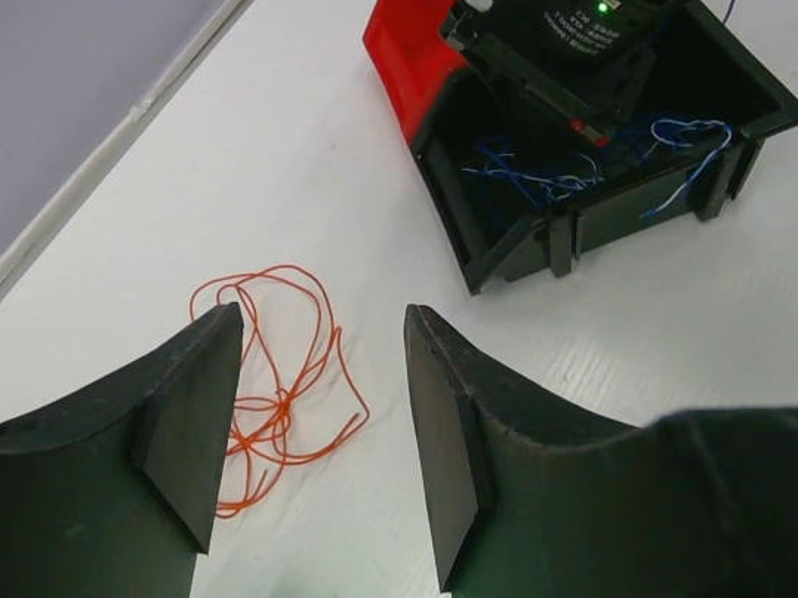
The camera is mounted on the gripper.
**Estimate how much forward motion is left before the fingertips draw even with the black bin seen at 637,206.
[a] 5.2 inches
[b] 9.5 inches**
a

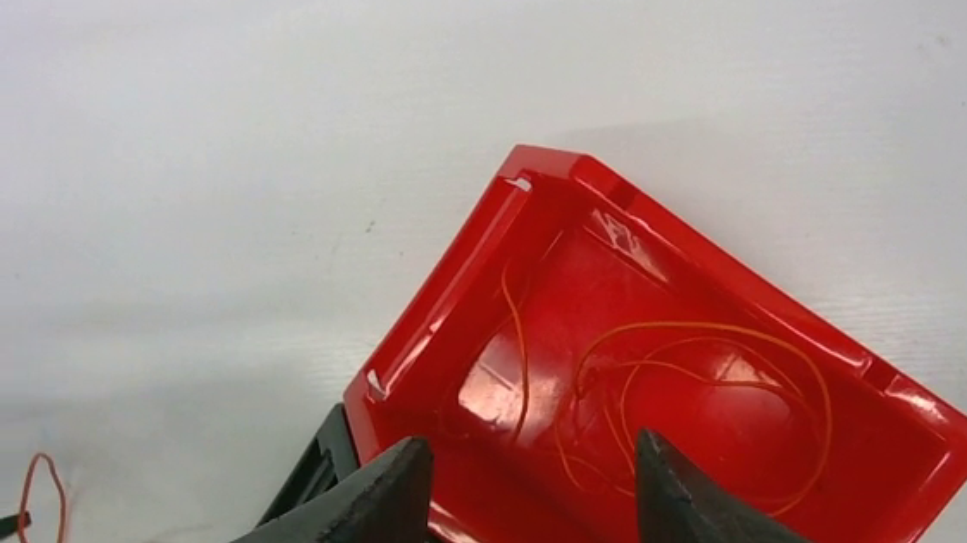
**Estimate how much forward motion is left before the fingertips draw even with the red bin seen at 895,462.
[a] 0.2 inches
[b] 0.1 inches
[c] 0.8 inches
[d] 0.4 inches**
c

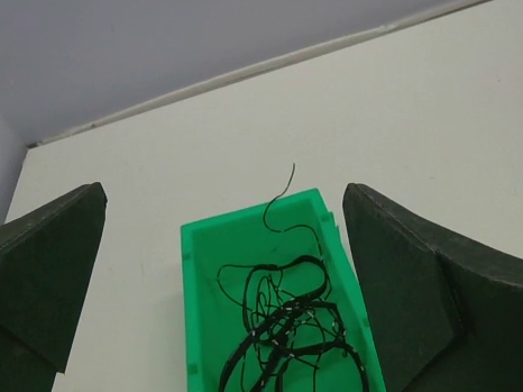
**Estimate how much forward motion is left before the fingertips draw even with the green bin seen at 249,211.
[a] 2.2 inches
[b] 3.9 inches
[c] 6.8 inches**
b

